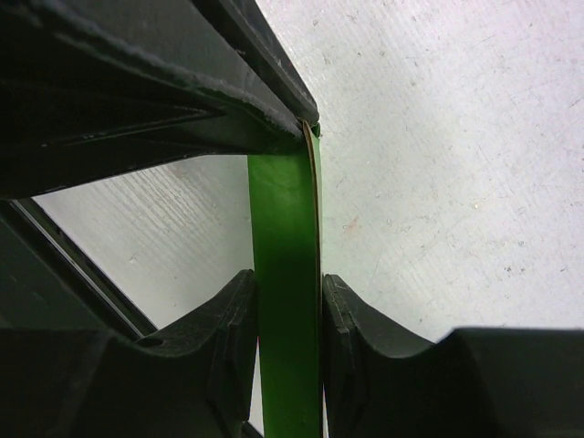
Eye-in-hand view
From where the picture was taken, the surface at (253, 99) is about 6.9 cm away.
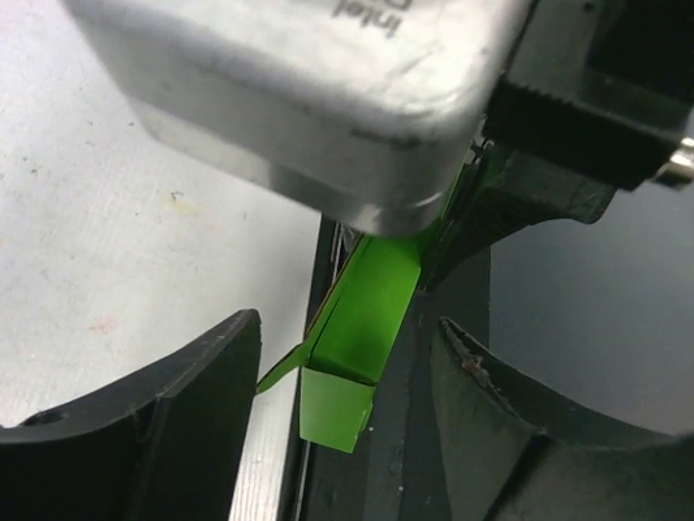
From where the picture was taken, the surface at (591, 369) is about 44.4 cm away.
